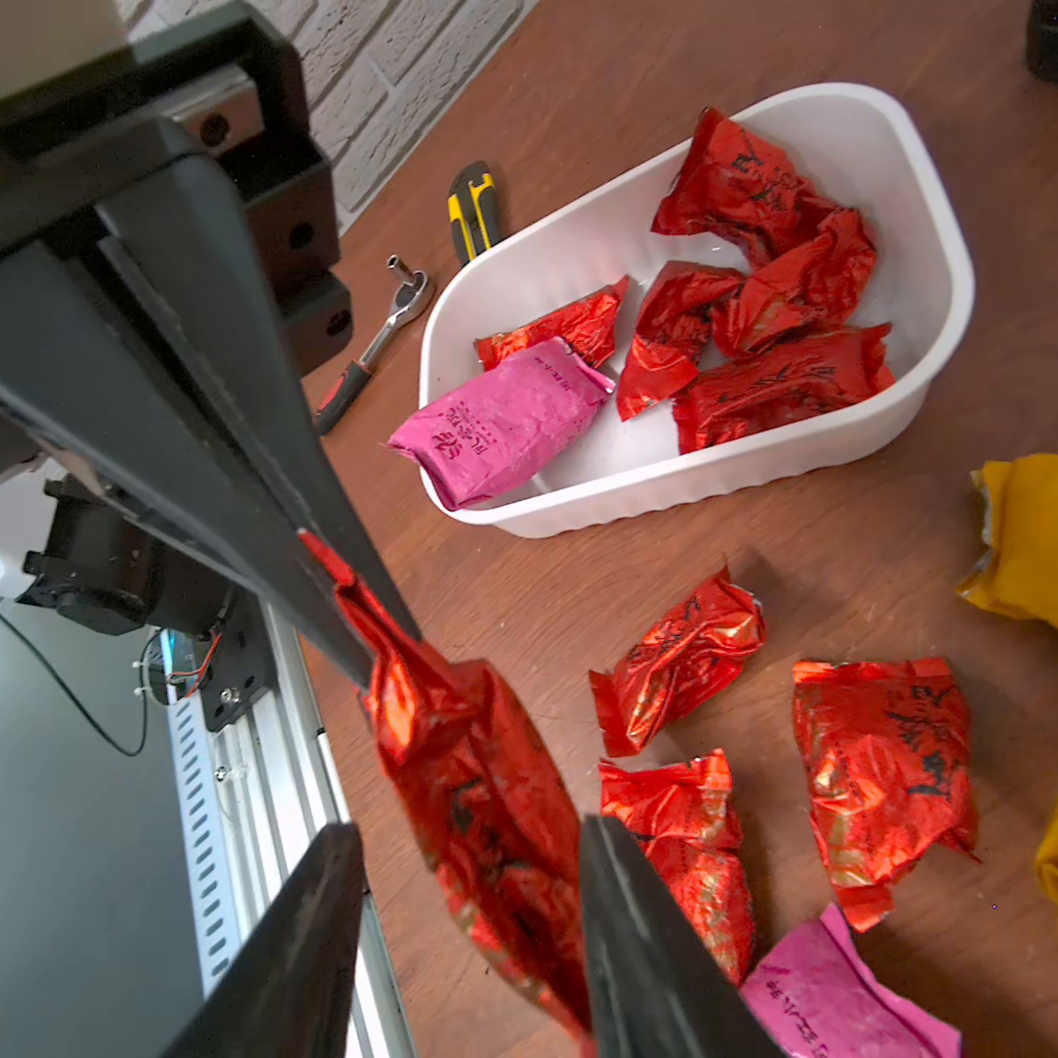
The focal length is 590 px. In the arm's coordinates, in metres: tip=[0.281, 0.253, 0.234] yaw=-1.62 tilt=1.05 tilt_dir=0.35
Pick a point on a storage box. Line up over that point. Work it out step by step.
Storage box: pixel (944, 276)
Where the gripper would land: (481, 860)
Offset right in the picture ≈ 0.119 m
Offset up in the picture ≈ 0.200 m
Picture right, in the arm's axes = (cos(yaw), sin(yaw)) = (cos(-1.62), sin(-1.62)) = (-0.049, -0.999)
Picture up, in the arm's axes = (-sin(yaw), cos(yaw)) = (0.999, -0.049)
Move = offset right × picture right + offset up × picture up = 0.119 × (-0.049, -0.999) + 0.200 × (0.999, -0.049) = (0.194, -0.129) m
Target = tip + move = (0.281, 0.253) + (0.194, -0.129) = (0.475, 0.124) m
Length of the move = √(0.194² + (-0.129)²) = 0.233 m
Lined up already (within 0.02 m)? 0.233 ≥ 0.02, so no
